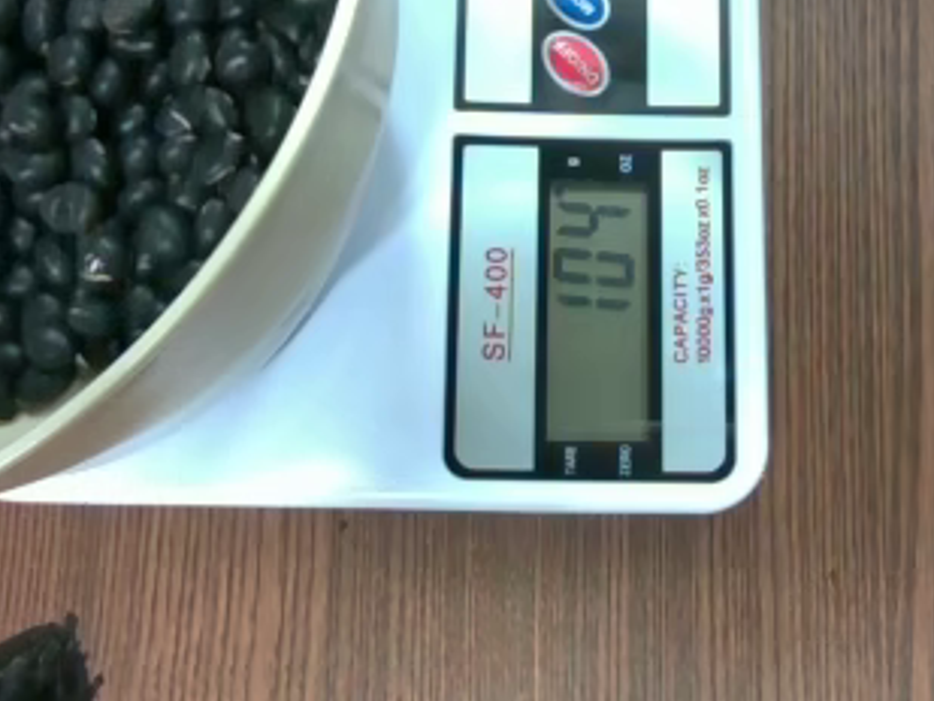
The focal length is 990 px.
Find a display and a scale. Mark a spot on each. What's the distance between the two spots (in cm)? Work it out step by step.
Display: at (599, 213), depth ≈ 19.6 cm
Scale: at (518, 370), depth ≈ 19.1 cm
Difference across the image ≈ 3.5 cm
Depth difference = 19.6 − 19.1 = 0.5 cm
Total distance = √(difference across the image² + depth difference²) = √(3.5² + 0.5²) = 3.5 cm
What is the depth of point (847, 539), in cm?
20.1
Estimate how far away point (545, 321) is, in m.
0.193
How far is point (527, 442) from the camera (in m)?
0.189
